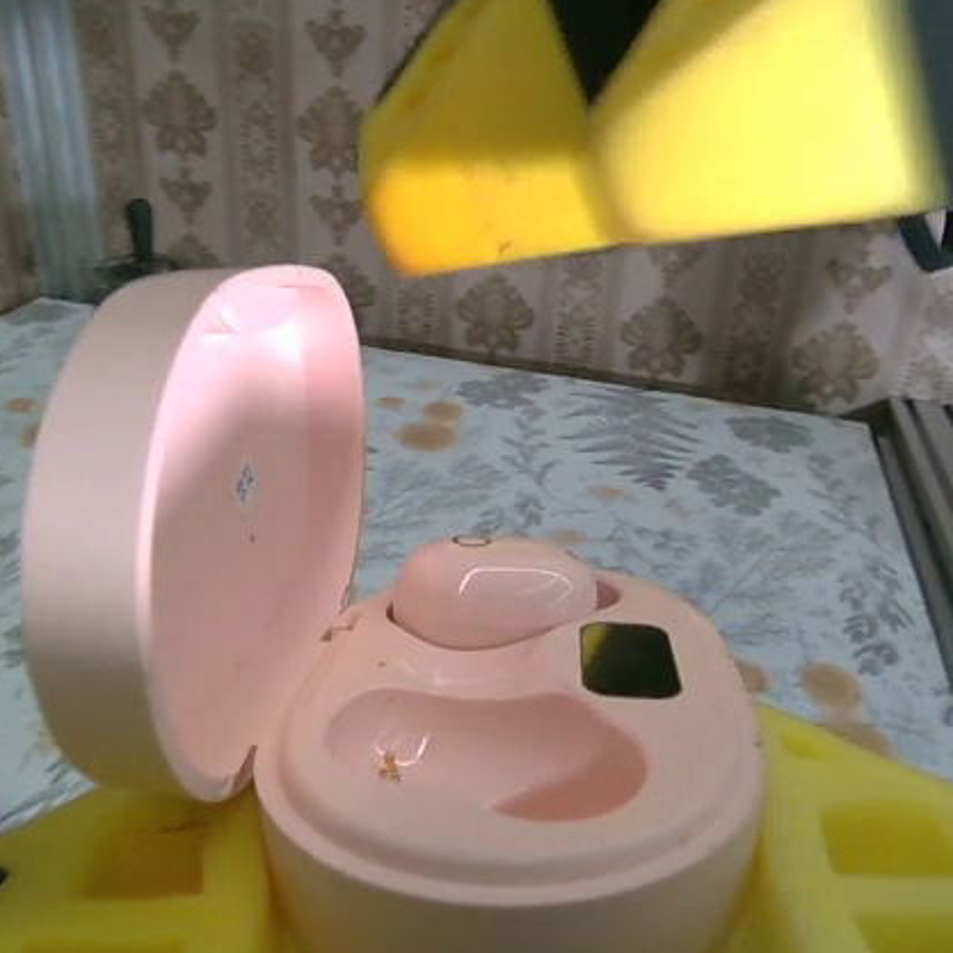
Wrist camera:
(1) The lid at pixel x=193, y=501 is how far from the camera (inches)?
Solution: Somewhere near 3 inches.
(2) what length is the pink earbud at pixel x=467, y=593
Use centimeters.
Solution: Roughly 2 centimeters at its longest.
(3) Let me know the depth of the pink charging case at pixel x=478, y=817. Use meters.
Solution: That's 0.06 meters.
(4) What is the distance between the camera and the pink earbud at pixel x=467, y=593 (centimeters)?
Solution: The camera is 9 centimeters from the pink earbud at pixel x=467, y=593.
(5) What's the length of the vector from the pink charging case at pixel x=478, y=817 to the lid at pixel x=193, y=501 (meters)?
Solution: Around 0.03 meters, point to point.
